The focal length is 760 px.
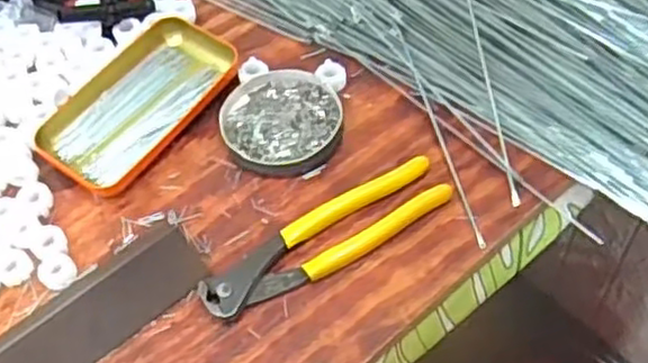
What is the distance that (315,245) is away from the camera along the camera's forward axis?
18.63 inches

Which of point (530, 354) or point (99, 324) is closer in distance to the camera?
point (99, 324)

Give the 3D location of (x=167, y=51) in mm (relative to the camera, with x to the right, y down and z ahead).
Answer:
(-116, -96, 568)

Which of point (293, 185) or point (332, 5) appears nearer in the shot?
point (293, 185)

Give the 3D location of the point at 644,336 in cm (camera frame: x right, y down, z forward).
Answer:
(47.2, 22.9, 109.5)

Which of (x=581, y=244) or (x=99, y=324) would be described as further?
(x=581, y=244)

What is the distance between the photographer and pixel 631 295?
1.065 m

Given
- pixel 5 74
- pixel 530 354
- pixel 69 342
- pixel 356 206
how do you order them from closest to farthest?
pixel 69 342 → pixel 356 206 → pixel 5 74 → pixel 530 354

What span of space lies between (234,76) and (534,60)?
8.32 inches

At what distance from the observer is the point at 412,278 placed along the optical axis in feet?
1.482

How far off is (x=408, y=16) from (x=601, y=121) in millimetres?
157

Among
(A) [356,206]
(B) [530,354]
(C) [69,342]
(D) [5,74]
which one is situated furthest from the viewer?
(B) [530,354]

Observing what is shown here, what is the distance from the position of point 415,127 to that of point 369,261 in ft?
0.347

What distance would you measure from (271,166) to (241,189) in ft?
0.082

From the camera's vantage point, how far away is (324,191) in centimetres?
50.0

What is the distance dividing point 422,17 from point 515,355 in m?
0.685

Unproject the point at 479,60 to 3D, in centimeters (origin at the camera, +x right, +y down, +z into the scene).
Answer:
(10.7, -8.3, 52.6)

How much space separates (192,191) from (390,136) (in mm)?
138

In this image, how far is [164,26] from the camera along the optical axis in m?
0.570

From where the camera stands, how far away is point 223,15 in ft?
1.967

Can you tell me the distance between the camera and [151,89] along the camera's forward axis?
55.4 cm

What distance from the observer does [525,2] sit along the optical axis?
546 mm

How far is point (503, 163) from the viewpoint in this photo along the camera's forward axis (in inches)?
19.40
